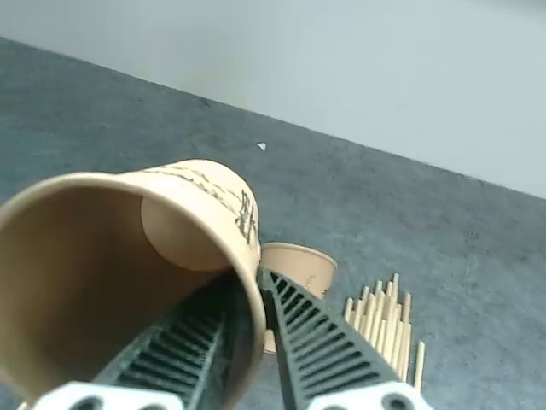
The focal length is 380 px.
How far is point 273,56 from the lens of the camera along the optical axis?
18.05 inches

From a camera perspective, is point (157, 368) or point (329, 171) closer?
point (157, 368)

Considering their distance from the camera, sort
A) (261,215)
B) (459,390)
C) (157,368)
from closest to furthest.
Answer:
(157,368)
(459,390)
(261,215)

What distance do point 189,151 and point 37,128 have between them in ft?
0.622

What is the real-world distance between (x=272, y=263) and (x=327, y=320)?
0.741ft

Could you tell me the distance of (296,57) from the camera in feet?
1.481

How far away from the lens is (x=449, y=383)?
34.9 cm

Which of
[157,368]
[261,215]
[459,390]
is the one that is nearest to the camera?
[157,368]

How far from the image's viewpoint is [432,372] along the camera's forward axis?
353 millimetres

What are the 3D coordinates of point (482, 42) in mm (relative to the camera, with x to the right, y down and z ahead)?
(198, -161, 381)

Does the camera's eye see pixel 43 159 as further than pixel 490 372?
Yes

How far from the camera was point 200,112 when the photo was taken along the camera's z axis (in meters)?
0.511

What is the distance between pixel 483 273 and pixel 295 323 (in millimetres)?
379

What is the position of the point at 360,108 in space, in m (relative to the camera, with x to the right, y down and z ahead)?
(0.098, -0.120, 0.481)

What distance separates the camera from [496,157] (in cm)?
47.6

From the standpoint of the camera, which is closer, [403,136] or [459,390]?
[459,390]

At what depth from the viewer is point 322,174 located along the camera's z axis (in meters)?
0.470

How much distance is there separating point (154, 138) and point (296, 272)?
0.270 m

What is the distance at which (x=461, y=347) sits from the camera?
0.367 m

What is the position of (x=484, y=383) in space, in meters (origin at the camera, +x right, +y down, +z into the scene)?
(0.184, 0.162, 0.351)

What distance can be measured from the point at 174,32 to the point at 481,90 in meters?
0.362

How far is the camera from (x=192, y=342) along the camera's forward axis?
9.5 centimetres

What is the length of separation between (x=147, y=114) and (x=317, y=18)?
245mm
